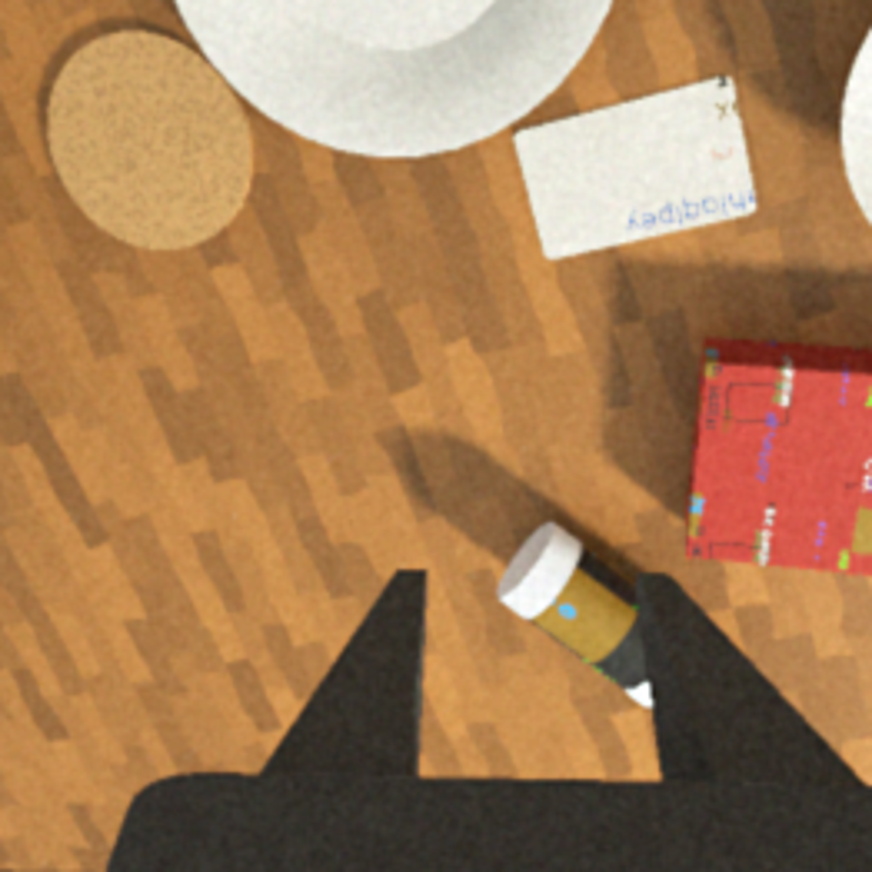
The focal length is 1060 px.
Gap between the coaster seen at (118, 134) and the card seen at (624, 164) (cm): 11.2 cm
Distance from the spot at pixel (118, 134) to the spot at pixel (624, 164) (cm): 21.5 cm
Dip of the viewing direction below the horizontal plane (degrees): 61 degrees
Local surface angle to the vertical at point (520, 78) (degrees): 71 degrees
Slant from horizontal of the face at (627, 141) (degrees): 0 degrees
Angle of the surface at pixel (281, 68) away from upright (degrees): 70 degrees
